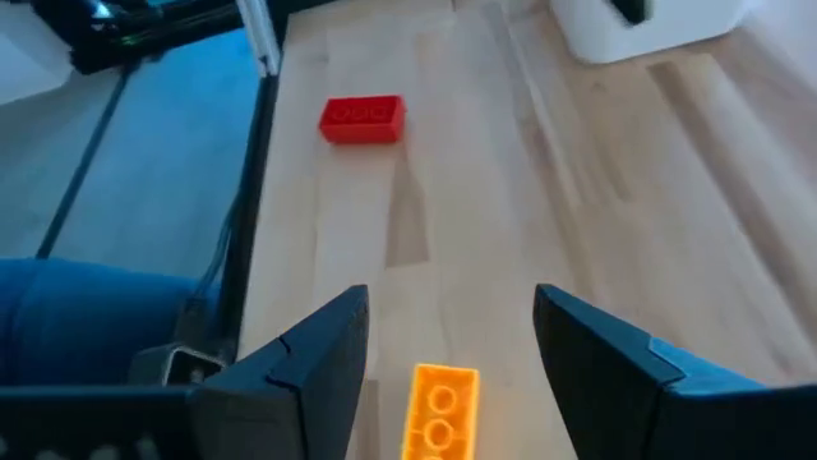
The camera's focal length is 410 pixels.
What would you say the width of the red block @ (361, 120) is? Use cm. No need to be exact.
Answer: about 4 cm
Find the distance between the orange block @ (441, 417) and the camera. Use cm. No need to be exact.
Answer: about 20 cm
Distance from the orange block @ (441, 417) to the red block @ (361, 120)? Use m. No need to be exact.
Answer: about 0.22 m
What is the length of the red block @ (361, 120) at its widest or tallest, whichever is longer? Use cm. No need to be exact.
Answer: about 7 cm
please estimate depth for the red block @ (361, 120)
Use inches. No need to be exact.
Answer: about 13 in
